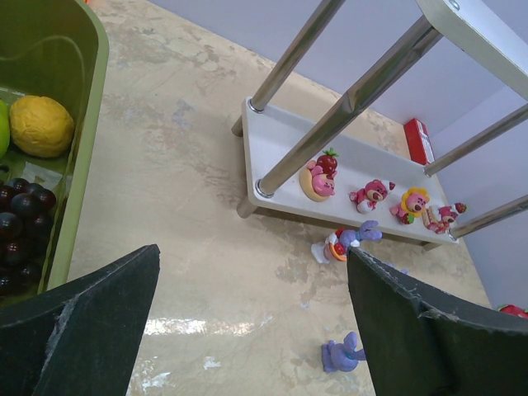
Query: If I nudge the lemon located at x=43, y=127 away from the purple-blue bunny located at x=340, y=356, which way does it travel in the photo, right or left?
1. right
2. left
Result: 2.
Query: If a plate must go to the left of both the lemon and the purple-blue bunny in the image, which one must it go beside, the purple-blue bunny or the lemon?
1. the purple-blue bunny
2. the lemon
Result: 2.
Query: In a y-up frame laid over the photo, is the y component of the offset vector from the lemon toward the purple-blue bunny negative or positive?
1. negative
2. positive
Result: 1.
